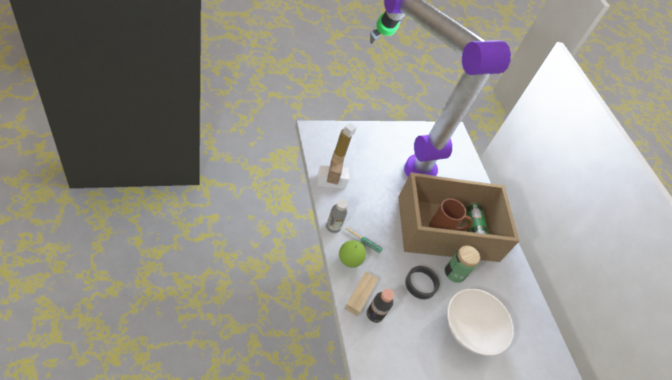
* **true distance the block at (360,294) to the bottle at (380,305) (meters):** 0.1
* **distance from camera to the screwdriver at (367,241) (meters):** 1.4
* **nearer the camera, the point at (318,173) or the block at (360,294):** block at (360,294)
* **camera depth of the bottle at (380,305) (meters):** 1.2
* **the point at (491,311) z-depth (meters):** 1.4
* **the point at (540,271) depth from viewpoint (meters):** 1.8
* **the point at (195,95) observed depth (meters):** 2.1
